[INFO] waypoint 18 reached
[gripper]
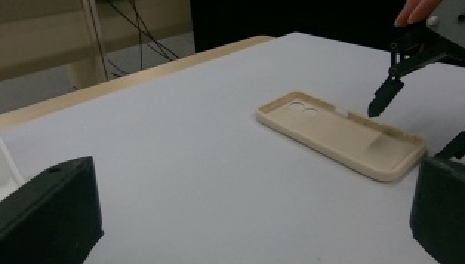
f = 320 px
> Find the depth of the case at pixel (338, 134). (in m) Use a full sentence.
Looking through the camera, the case at pixel (338, 134) is about 0.351 m away.
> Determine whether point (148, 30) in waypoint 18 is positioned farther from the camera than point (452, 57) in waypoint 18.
yep
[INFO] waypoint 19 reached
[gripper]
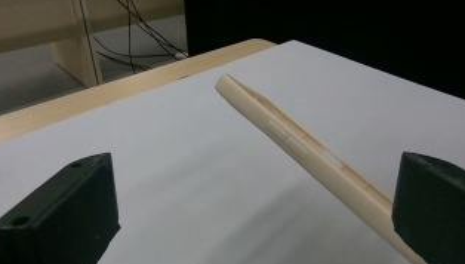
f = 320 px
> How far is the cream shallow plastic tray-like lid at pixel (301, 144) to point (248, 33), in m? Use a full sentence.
A straight line from the cream shallow plastic tray-like lid at pixel (301, 144) to point (248, 33) would be 1.346 m long.
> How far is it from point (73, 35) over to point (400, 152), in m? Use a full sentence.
Measured point to point, point (73, 35) and point (400, 152) are 1.574 m apart.
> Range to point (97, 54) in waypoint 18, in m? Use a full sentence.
The distance from the camera to point (97, 54) in waypoint 18 is 1.632 m.
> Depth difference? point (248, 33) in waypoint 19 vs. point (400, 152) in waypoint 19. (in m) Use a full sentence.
Behind point (400, 152) in waypoint 19, at a greater camera distance, sits point (248, 33) in waypoint 19, by 1.072 m.
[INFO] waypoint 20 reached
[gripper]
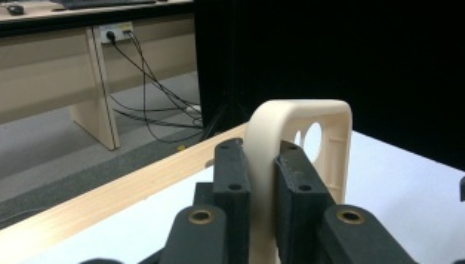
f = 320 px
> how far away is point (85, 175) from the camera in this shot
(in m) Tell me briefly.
Point (85, 175) has a depth from the camera of 1.582 m.
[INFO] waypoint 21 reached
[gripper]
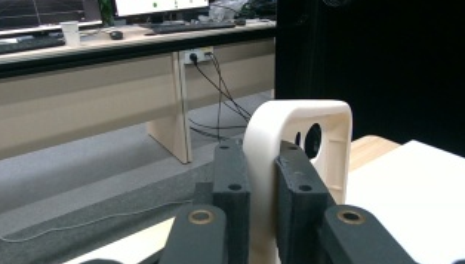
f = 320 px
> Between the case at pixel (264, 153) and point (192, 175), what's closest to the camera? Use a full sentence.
The nearer to the camera, of the case at pixel (264, 153) and point (192, 175), is the case at pixel (264, 153).
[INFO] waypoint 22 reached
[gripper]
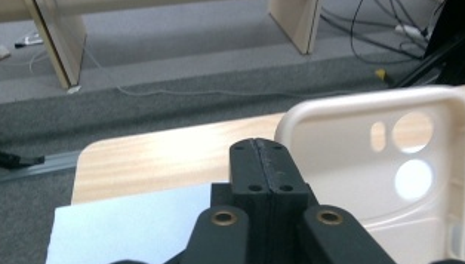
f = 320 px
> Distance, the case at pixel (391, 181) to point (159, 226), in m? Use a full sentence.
A straight line from the case at pixel (391, 181) to point (159, 226) would be 0.173 m long.
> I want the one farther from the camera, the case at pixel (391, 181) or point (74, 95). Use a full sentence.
Ranking the case at pixel (391, 181) and point (74, 95) by depth, the farther comes out as point (74, 95).
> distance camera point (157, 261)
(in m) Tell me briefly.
Along the camera's viewing axis, point (157, 261) is 0.225 m out.
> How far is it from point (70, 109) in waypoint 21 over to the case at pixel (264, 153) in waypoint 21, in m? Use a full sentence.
The 3D distance between point (70, 109) in waypoint 21 and the case at pixel (264, 153) in waypoint 21 comes to 1.527 m.
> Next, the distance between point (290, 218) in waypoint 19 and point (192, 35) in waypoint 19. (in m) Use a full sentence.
Point (290, 218) in waypoint 19 and point (192, 35) in waypoint 19 sit about 1.310 m from each other.
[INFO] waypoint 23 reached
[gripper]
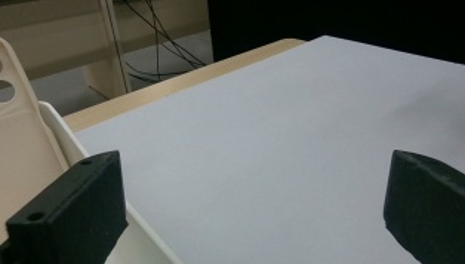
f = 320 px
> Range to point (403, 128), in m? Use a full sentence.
Relative to the camera, point (403, 128) sits at a depth of 0.379 m.
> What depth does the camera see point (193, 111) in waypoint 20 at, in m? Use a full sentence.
The distance between the camera and point (193, 111) in waypoint 20 comes out to 2.098 m.
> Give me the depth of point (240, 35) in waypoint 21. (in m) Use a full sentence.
The z-distance from the camera to point (240, 35) in waypoint 21 is 1.333 m.
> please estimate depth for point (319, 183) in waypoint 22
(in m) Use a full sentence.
By my estimate, point (319, 183) in waypoint 22 is 0.136 m from the camera.
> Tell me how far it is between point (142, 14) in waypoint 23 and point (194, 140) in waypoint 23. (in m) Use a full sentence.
Between point (142, 14) in waypoint 23 and point (194, 140) in waypoint 23, the distance is 1.468 m.
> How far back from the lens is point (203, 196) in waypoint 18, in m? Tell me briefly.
Point (203, 196) in waypoint 18 is at a depth of 0.268 m.
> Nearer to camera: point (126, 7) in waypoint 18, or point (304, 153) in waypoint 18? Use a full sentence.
Depth-wise, of point (126, 7) in waypoint 18 and point (304, 153) in waypoint 18, the nearer is point (304, 153) in waypoint 18.
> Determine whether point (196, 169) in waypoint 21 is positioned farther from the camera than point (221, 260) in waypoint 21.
yep
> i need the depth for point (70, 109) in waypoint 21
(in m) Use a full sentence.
Point (70, 109) in waypoint 21 has a depth from the camera of 1.433 m.
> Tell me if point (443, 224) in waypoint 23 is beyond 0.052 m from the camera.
yep
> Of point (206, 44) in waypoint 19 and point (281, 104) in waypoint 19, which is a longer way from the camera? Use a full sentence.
Looking at point (206, 44) in waypoint 19 and point (281, 104) in waypoint 19, the one further back is point (206, 44) in waypoint 19.
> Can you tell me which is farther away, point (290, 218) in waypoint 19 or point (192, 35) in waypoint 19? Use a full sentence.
Checking point (290, 218) in waypoint 19 against point (192, 35) in waypoint 19, the farther from the camera turns out to be point (192, 35) in waypoint 19.
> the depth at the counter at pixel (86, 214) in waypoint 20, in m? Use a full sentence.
The range from the camera to the counter at pixel (86, 214) in waypoint 20 is 0.445 m.
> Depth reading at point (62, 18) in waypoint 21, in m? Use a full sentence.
Point (62, 18) in waypoint 21 has a depth from the camera of 1.613 m.
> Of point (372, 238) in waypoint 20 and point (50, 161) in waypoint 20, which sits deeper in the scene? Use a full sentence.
Between point (372, 238) in waypoint 20 and point (50, 161) in waypoint 20, the greater distance from the camera belongs to point (50, 161) in waypoint 20.
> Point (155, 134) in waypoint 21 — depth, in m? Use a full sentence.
In camera coordinates, point (155, 134) in waypoint 21 has a depth of 2.130 m.
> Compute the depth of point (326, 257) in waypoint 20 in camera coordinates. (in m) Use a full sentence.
Point (326, 257) in waypoint 20 has a depth from the camera of 0.071 m.
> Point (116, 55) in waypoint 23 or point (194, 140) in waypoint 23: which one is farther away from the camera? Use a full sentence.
Depth comparison of point (116, 55) in waypoint 23 and point (194, 140) in waypoint 23: the farther is point (116, 55) in waypoint 23.
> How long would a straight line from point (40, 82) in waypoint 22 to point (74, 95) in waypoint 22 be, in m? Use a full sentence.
Point (40, 82) in waypoint 22 and point (74, 95) in waypoint 22 are 0.232 m apart.
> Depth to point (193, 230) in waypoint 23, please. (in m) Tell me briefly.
Point (193, 230) in waypoint 23 sits 0.256 m from the camera.
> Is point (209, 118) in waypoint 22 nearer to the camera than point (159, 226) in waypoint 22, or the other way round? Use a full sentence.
Checking point (159, 226) in waypoint 22 against point (209, 118) in waypoint 22, the one with less depth is point (159, 226) in waypoint 22.
